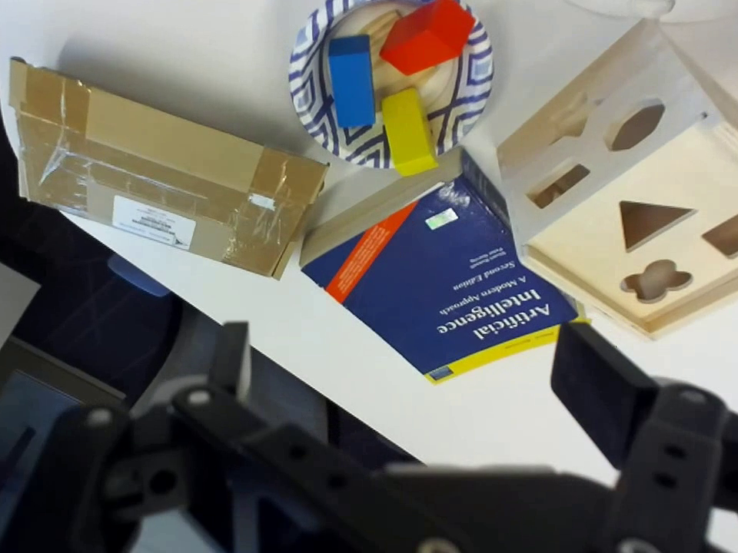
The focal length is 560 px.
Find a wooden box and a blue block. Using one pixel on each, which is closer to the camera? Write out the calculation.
Wooden box: pixel (643, 160), depth ≈ 34.2 cm
Blue block: pixel (348, 54), depth ≈ 40.2 cm
Compare the depths: 34.2 < 40.2
Closer: wooden box
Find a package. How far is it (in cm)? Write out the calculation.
Pixel: (126, 166)
Edges: (17, 127), (303, 226)
Apparent size = sqrt((303 - 17)^2 + (226 - 127)^2) = 303 px
Physical size ≈ 24.9 cm
Distance = focal length * physical size / apparent size = 560 * 24.9 / 303 = 46.0 cm
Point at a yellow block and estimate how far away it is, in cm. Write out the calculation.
Pixel: (407, 125)
Edges: (396, 94), (418, 172)
Apparent size = sqrt((418 - 396)^2 + (172 - 94)^2) = 81 px
Physical size ≈ 6.4 cm
Distance = focal length * physical size / apparent size = 560 * 6.4 / 81 = 44.2 cm
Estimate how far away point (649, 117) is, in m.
0.37
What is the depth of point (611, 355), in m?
0.13
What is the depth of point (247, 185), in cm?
47.5
